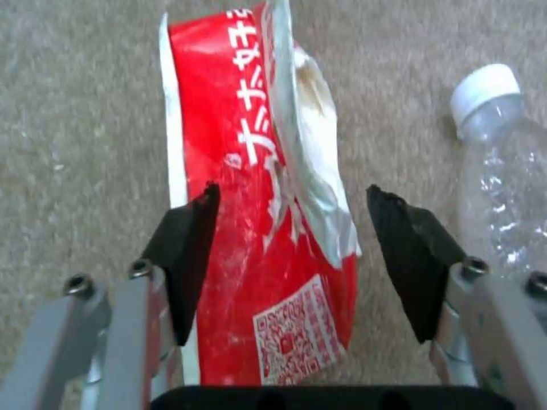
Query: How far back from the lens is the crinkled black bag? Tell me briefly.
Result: No crinkled black bag in view, so I can't say.
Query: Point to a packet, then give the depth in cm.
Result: 262,228, 12.8 centimetres
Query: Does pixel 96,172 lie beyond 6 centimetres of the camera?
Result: yes
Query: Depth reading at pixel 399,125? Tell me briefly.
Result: Roughly 17.4 centimetres from the viewpoint.
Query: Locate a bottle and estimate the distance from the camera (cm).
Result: 496,160, 16.0 centimetres
